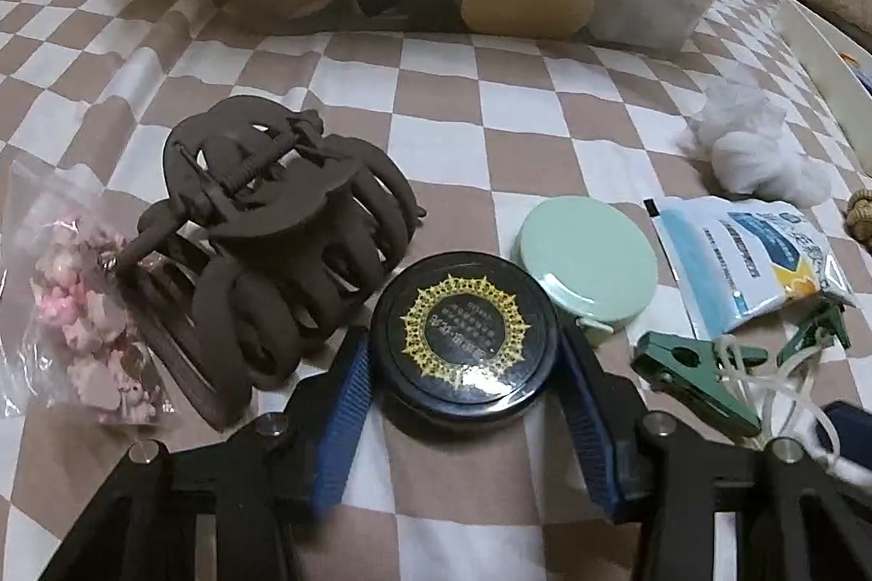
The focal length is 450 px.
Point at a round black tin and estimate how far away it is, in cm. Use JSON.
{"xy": [463, 328], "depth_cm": 11.0}
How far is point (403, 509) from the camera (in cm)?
9.2
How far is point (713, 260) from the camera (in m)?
0.15
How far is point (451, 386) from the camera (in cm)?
10.1
